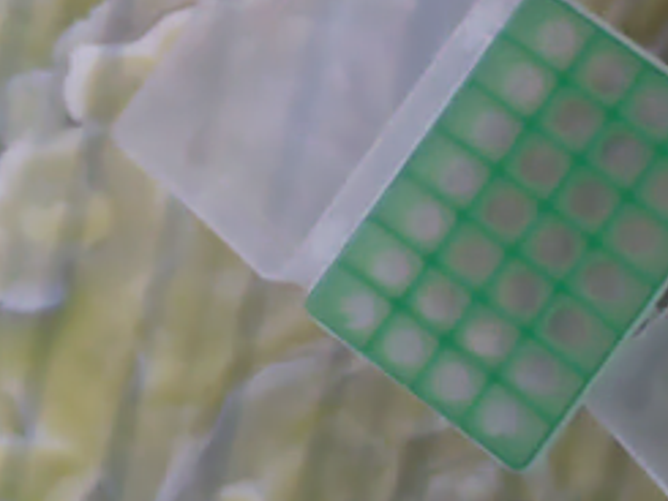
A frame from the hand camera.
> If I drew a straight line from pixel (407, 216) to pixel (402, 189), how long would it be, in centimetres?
~0.8 centimetres
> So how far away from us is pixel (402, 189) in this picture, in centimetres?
~36.8 centimetres
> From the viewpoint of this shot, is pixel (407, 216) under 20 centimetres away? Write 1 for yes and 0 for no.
0
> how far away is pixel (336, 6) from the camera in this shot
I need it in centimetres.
~49.4 centimetres
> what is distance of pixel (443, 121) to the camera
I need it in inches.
~14.3 inches
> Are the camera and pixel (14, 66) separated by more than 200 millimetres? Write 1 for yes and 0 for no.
1
